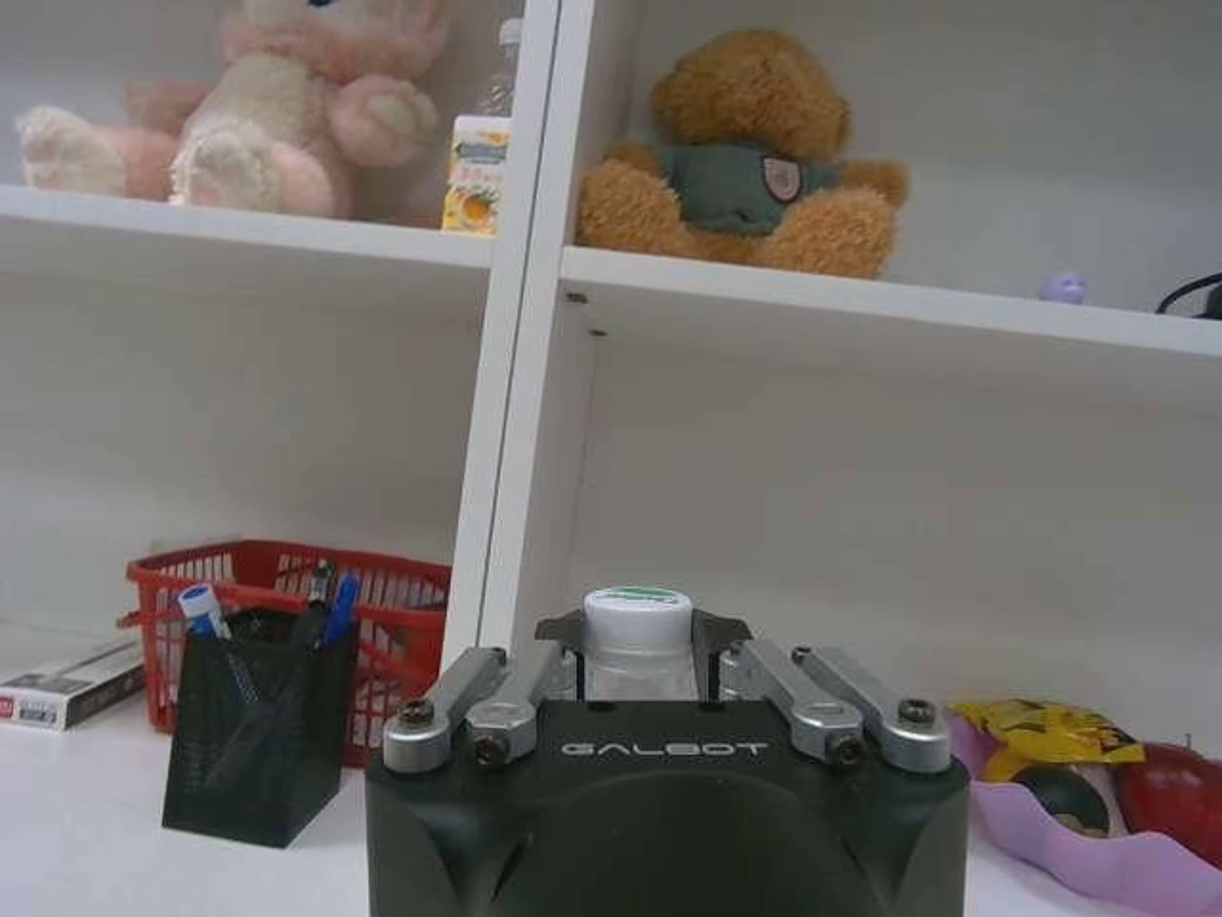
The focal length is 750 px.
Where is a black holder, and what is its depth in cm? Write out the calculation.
Position in the image: (256, 753)
Opposite edges: (245, 841), (275, 612)
Span in the image = √((275 - 245)² + (841 - 612)²) = 231 px
Actual span ≈ 13.2 cm
Depth = focal length · actual span / span in the image = 750 · 13.2 / 231 = 42.9 cm
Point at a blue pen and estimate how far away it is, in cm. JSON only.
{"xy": [346, 597], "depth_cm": 44.3}
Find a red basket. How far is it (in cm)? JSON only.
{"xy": [392, 679], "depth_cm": 48.4}
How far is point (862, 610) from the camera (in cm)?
63.1
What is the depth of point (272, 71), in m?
0.54
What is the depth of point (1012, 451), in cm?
61.6
